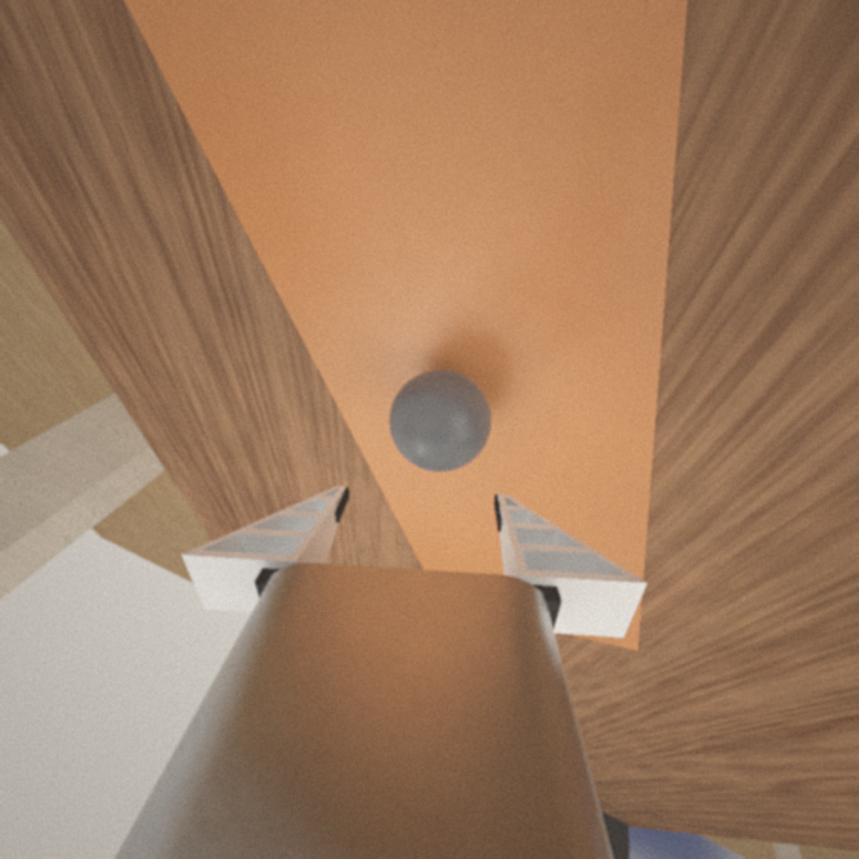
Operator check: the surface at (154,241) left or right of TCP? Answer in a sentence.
To center on the surface at (154,241), the arm must translate left.
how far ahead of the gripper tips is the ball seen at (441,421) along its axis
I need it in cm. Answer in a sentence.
The ball seen at (441,421) lies ahead of the gripper tips, along the gripper axis, by 2.4 cm.
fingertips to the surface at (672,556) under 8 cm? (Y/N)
N.
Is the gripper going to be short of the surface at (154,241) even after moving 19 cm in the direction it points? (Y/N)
N.
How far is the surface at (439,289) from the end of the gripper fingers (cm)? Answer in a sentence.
The gap between the jaw tips and the surface at (439,289) is about 10.3 cm.
